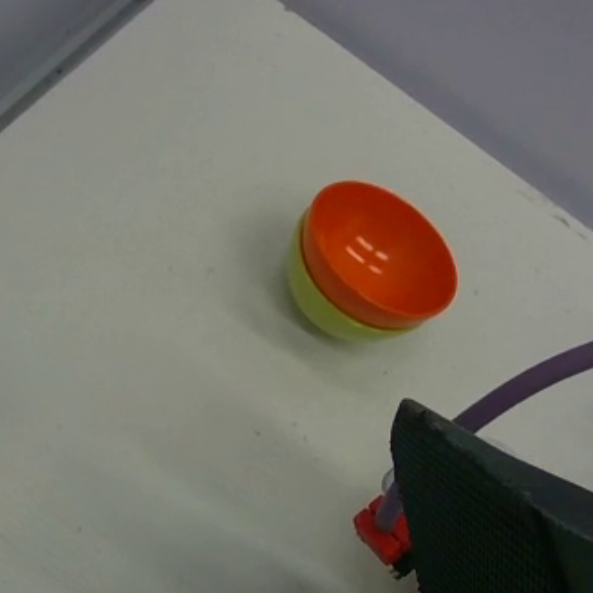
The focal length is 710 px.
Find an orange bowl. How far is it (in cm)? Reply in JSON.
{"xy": [375, 254], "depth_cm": 50.2}
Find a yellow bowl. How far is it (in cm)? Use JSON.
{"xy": [311, 302], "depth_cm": 46.8}
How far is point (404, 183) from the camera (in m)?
0.62
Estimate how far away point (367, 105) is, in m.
0.65
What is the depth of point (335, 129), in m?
0.62
